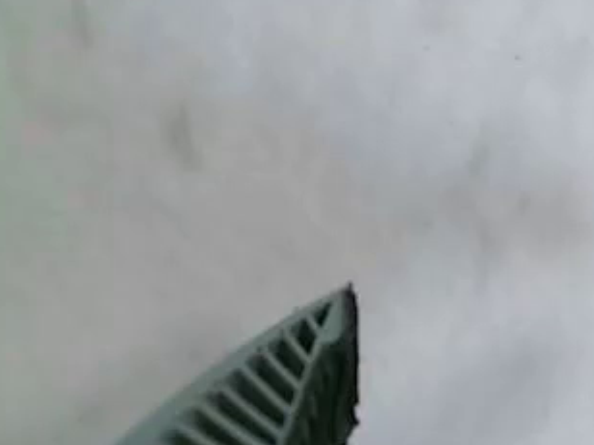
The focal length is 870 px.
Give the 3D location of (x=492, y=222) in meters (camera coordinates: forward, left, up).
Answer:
(0.144, -0.033, 0.000)

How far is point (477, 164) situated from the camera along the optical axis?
0.144m

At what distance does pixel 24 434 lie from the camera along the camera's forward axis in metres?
0.165

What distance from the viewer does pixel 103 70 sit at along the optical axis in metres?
0.157

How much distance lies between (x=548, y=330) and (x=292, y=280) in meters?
0.044

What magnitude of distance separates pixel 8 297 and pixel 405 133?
7.6 cm

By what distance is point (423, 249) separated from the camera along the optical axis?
0.481 ft

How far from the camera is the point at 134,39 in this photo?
6.11 inches

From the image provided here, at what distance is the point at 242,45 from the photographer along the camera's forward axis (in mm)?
151

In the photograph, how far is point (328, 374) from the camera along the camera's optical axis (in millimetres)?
112

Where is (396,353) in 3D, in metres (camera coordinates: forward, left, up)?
(0.149, -0.017, -0.022)

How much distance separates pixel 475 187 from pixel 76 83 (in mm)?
72

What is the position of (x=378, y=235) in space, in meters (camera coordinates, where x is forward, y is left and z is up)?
(0.148, -0.014, -0.002)

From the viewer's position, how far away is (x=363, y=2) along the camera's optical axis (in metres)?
0.146

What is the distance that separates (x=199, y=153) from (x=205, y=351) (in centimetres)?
3.4

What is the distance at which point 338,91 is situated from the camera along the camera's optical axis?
0.485 feet

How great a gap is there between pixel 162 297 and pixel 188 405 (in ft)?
0.183
